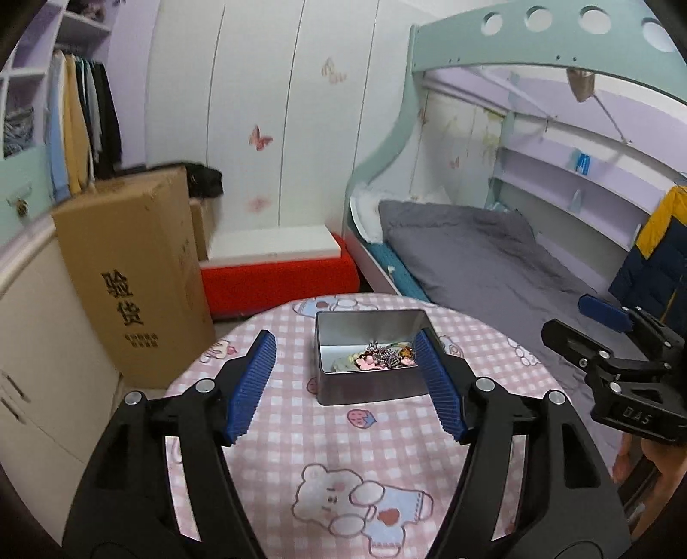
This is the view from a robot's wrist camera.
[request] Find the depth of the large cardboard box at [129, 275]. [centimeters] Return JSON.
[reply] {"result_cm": 60.2}
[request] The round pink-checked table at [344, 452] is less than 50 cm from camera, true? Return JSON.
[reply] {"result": true}
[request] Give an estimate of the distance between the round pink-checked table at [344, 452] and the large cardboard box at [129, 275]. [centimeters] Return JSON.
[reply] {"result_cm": 76.5}
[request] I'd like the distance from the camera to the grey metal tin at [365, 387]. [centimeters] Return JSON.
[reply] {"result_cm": 26.1}
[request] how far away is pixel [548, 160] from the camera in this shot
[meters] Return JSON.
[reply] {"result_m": 1.227}
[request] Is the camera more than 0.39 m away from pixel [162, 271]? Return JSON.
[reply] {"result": true}
